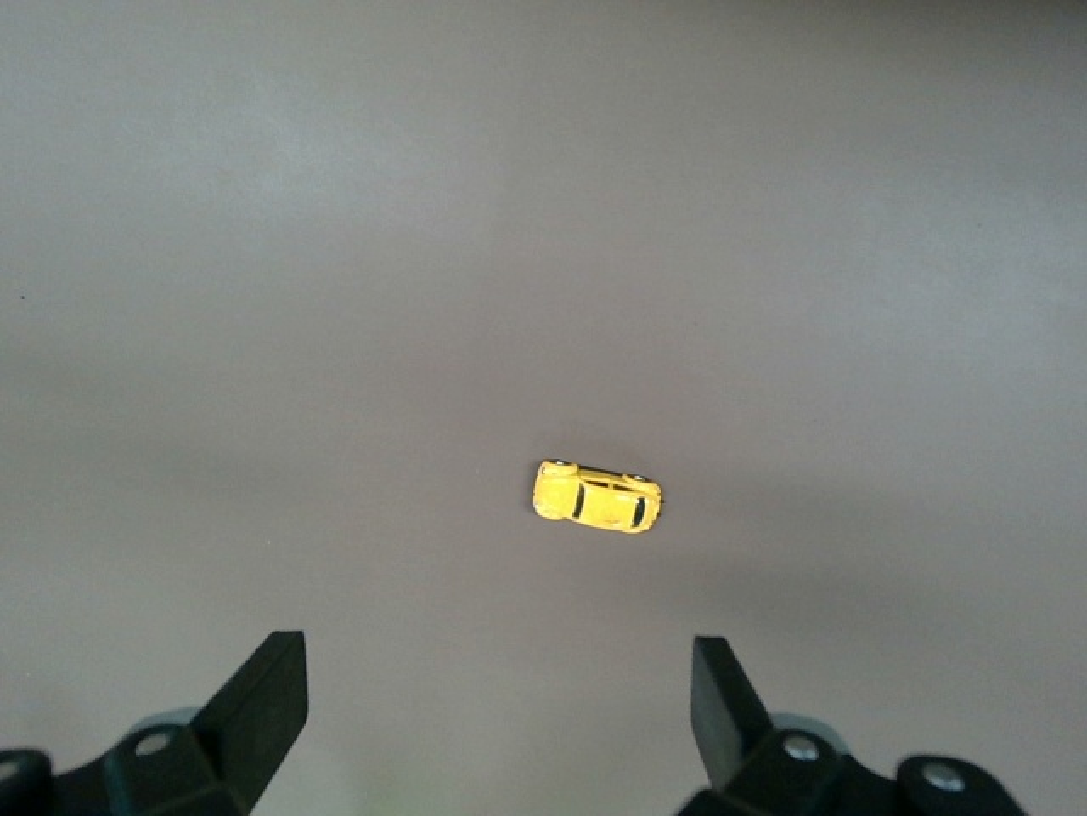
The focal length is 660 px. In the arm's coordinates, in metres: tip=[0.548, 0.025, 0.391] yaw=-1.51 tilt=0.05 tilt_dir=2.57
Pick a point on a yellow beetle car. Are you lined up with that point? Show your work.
Yellow beetle car: at (605, 500)
Spot straight below the gripper: (543, 409)
Gap right in the image ≈ 0.050 m
Gap up in the image ≈ -0.069 m
Image right, in the arm's axes = (cos(yaw), sin(yaw)) = (cos(-1.51), sin(-1.51)) = (0.061, -0.998)
Image up, in the arm's axes = (-sin(yaw), cos(yaw)) = (0.998, 0.061)
Move = gap right · image right + gap up · image up = 0.050 · (0.061, -0.998) + (-0.069) · (0.998, 0.061) = (-0.066, -0.054) m
New position = tip + move = (0.548, 0.025) + (-0.066, -0.054) = (0.482, -0.029) m
Length of the move = √((-0.066)² + (-0.054)²) = 0.085 m
Lined up (within 0.02 m)? 0.085 ≥ 0.02, so no
